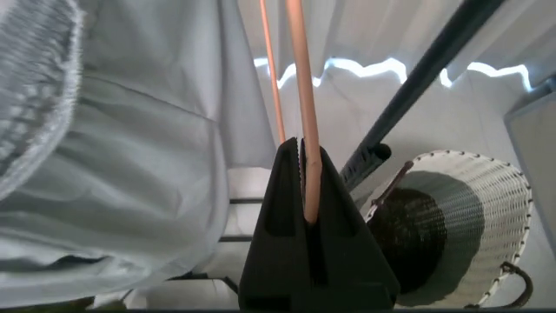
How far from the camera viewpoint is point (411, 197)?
3.205ft

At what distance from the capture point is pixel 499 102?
1.255 meters

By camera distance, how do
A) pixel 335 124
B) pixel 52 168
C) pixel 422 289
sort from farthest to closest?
pixel 335 124
pixel 422 289
pixel 52 168

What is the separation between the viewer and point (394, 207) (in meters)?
1.019

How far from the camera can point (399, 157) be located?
1.169 metres

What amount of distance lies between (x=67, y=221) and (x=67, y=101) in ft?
0.484

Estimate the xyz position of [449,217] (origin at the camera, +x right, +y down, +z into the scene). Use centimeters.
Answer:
(57.0, 20.6, 90.9)

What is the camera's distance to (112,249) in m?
0.357

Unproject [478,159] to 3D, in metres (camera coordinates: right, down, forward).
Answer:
(0.513, 0.012, 0.702)

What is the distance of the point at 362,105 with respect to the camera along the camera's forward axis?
1243 mm

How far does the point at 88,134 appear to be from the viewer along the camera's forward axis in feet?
0.878

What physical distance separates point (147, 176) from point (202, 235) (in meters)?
0.355

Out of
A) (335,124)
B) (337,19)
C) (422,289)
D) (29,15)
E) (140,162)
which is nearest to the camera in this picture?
(29,15)

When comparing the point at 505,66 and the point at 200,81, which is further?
the point at 505,66

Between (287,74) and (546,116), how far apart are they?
106.8 cm

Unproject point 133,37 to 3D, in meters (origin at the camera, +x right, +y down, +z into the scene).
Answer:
(-0.133, -0.109, 0.260)

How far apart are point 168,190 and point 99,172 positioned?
15.3 cm

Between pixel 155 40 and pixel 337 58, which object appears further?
pixel 337 58

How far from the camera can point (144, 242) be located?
1.447ft

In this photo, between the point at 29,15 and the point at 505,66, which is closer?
the point at 29,15

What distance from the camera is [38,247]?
0.263 meters

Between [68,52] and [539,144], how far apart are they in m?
1.535

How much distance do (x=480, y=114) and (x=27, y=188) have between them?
152.2 centimetres
